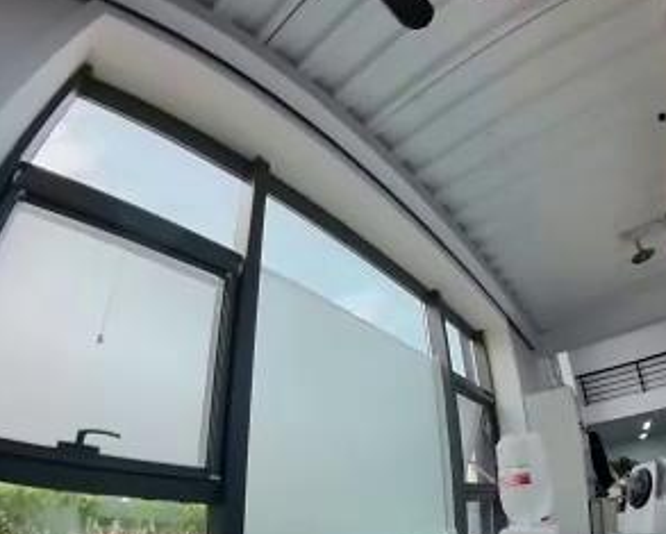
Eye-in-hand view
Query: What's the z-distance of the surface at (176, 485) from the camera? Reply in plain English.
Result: That's 78 cm.
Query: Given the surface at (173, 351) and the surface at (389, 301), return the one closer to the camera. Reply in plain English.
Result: The surface at (173, 351) is closer to the camera.
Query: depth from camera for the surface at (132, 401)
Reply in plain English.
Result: That's 86 cm.
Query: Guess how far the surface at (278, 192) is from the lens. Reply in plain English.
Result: 195 cm or so.
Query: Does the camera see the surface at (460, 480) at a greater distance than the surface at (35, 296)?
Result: Yes
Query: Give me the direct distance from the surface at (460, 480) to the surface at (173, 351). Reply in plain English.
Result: The distance is about 209 cm.
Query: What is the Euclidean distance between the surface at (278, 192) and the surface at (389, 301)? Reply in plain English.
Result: About 109 cm, straight-line.
